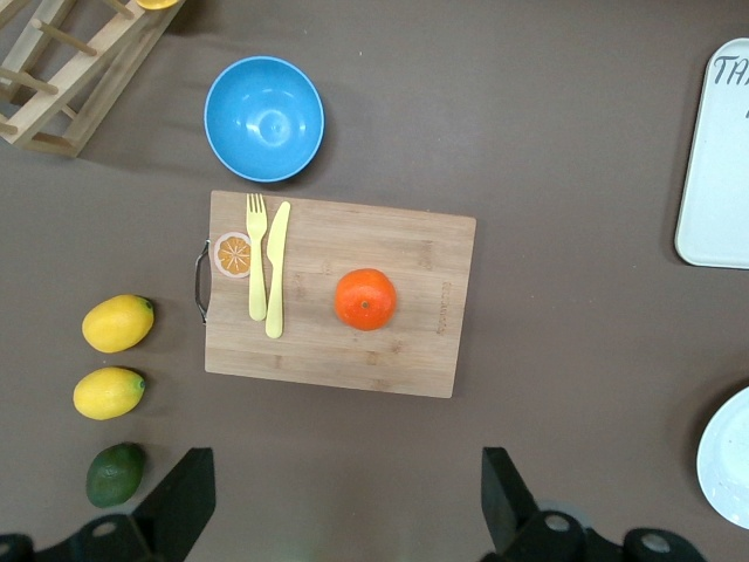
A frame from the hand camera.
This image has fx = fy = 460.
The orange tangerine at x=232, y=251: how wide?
About 4.6 cm
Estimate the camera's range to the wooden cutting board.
About 56.6 cm
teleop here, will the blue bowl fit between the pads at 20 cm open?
Yes
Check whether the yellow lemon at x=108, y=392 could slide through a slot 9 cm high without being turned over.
Yes
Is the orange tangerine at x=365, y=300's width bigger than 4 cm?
Yes
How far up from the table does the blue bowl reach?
About 4.5 cm
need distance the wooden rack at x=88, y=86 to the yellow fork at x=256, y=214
About 25.7 cm
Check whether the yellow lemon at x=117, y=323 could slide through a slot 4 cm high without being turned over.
No
